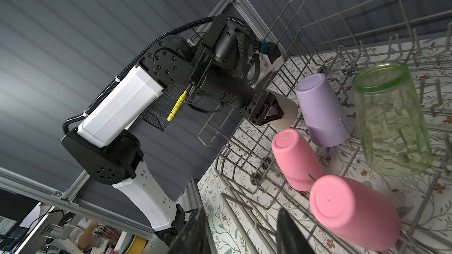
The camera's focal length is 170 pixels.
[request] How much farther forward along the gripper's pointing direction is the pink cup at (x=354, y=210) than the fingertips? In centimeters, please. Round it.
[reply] 7 cm
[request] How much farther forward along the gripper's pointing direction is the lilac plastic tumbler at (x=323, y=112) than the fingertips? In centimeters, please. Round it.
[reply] 23 cm
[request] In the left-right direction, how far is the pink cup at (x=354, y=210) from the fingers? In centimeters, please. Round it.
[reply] Right: 12 cm
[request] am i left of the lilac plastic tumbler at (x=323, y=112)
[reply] Yes
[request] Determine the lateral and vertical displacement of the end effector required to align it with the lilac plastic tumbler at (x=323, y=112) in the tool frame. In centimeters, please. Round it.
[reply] Right: 15 cm; down: 5 cm
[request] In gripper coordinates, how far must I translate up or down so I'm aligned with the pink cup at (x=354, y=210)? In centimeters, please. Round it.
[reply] Down: 8 cm
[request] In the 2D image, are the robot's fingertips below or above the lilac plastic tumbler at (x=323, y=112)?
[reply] Below
